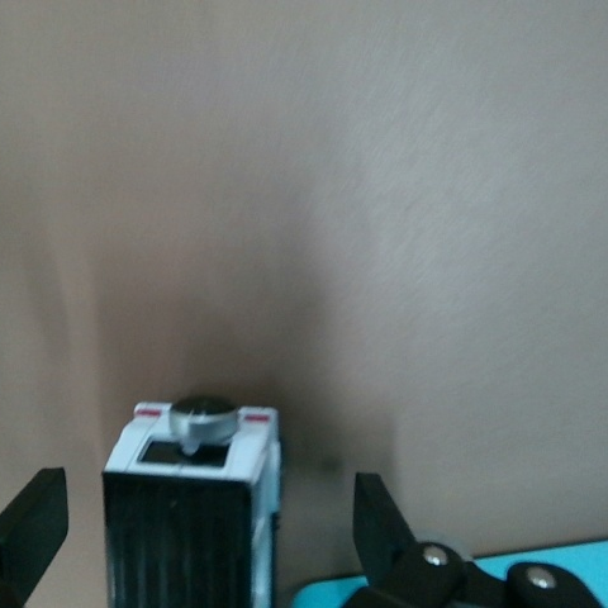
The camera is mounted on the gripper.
Say how far the tool tip is from the jeep seen at (193, 506). In centimeters, please. Just the number.
4.0
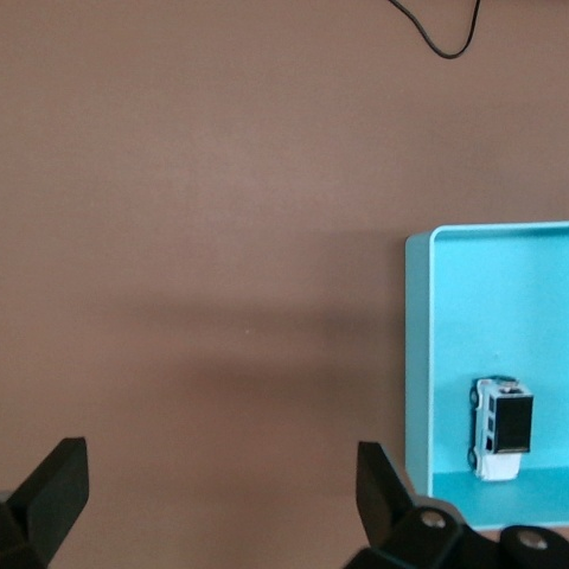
Say how far the tool tip is from the bin seen at (416, 356). In centimeters, please. Just the number.
38.5
